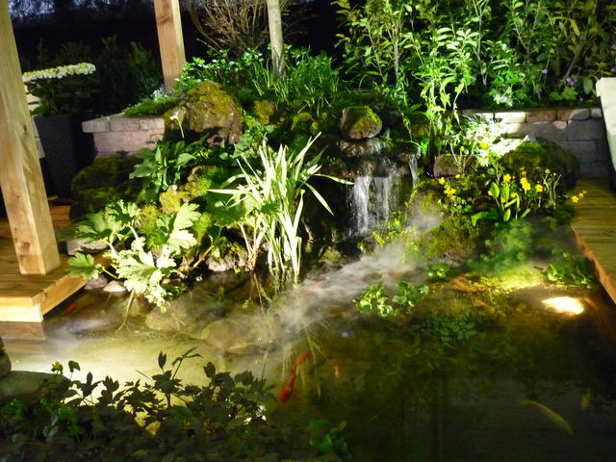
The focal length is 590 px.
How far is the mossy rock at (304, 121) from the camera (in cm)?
400.8
